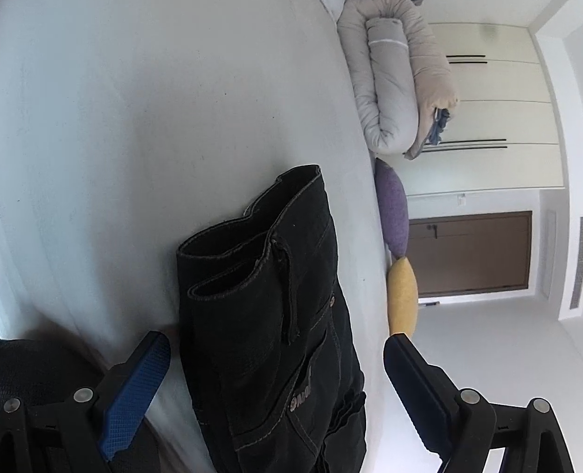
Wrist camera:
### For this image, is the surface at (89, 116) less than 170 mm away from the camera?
Yes

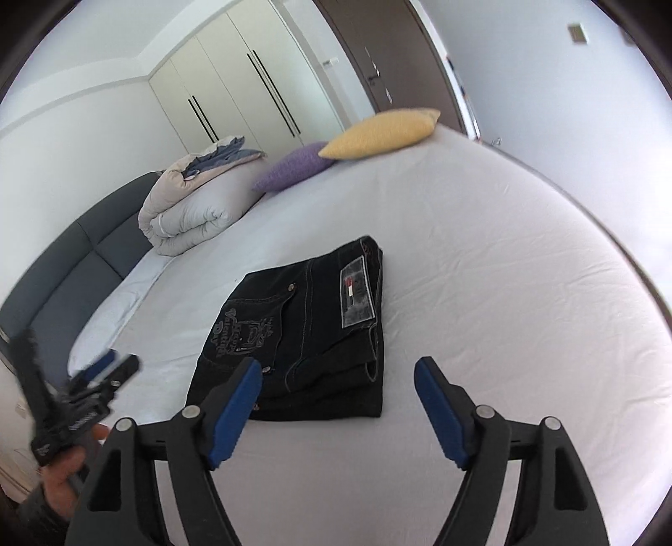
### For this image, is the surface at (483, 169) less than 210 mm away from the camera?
No

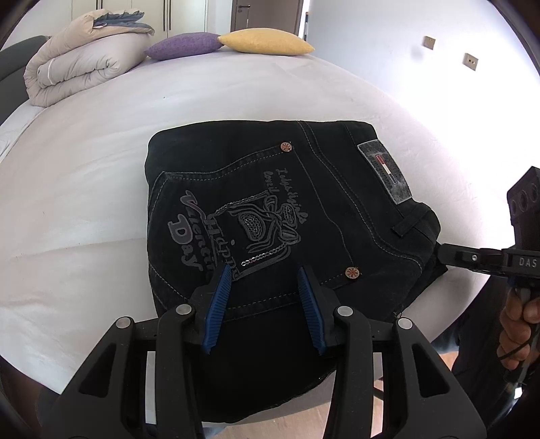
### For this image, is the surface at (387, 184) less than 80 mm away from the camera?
No

